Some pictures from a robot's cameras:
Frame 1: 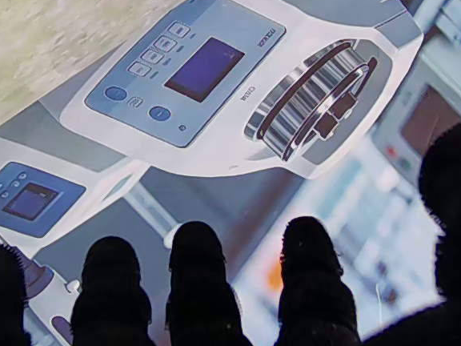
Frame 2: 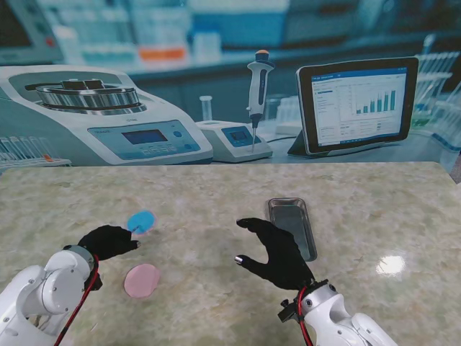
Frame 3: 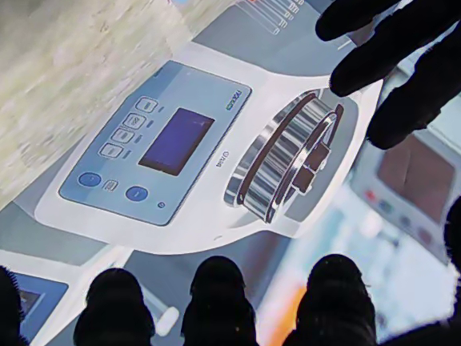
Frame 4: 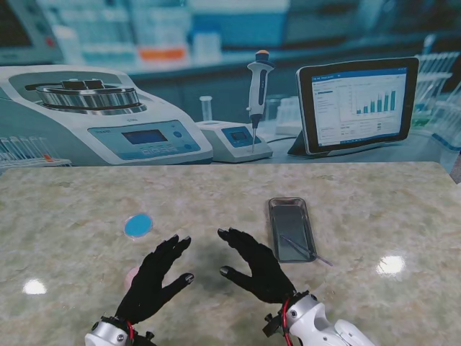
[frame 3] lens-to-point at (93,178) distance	62.6 centimetres
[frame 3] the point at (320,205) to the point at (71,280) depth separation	20.1 centimetres
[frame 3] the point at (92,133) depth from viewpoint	65.2 centimetres
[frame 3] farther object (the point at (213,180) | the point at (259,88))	the point at (259,88)
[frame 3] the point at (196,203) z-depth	67.5 centimetres
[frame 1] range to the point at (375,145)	80.2 centimetres
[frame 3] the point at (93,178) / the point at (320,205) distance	38.2 centimetres
